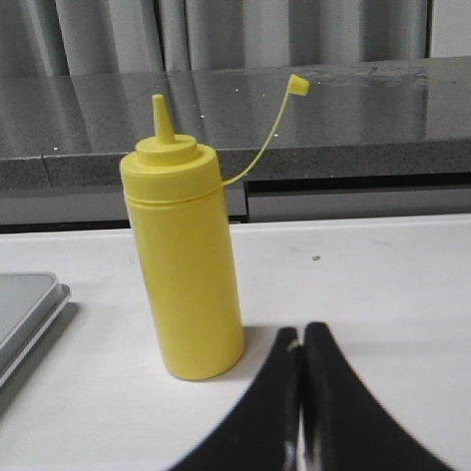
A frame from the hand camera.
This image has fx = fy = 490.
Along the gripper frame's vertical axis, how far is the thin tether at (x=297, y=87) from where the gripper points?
47 mm up

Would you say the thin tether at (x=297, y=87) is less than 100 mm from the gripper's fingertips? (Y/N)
N

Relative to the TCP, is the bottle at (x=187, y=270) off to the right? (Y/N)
N

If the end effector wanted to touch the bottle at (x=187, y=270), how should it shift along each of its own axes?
79 mm left, 68 mm down and 192 mm forward

